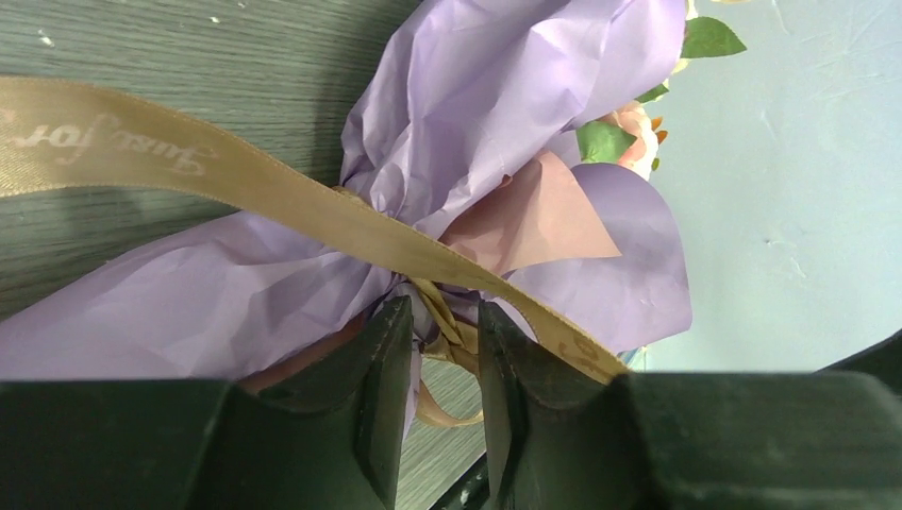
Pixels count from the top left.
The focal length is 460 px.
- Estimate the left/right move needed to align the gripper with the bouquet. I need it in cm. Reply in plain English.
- Roughly 1.8 cm right.
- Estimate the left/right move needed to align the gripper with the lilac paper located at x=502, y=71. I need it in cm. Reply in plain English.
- Roughly 2.1 cm right.
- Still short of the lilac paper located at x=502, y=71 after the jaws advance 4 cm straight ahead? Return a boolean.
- true
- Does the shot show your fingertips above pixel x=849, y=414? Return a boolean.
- True.
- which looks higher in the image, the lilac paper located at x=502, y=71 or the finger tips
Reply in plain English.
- The lilac paper located at x=502, y=71 is higher in the image.
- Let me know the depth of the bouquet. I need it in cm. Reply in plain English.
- 15.4 cm, roughly.
